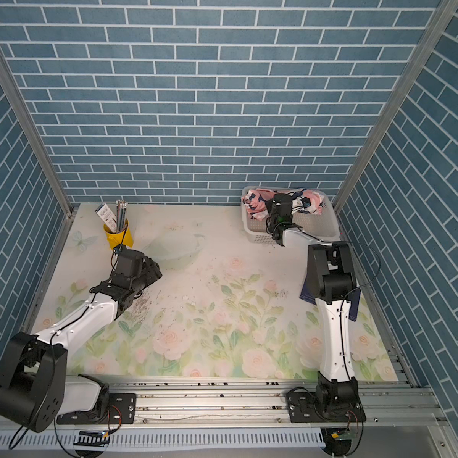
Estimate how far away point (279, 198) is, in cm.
89.7
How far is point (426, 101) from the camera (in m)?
0.80
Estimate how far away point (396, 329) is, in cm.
91.5
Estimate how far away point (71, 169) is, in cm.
110.5
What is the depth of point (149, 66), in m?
0.83
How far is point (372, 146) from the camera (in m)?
1.02
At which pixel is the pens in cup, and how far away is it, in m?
(121, 206), 0.999 m
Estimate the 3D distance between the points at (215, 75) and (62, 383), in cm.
86.4
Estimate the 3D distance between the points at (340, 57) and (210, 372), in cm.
98.6
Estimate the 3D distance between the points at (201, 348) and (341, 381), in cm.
37.8
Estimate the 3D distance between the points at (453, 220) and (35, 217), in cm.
127.1
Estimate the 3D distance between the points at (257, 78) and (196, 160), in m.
0.34
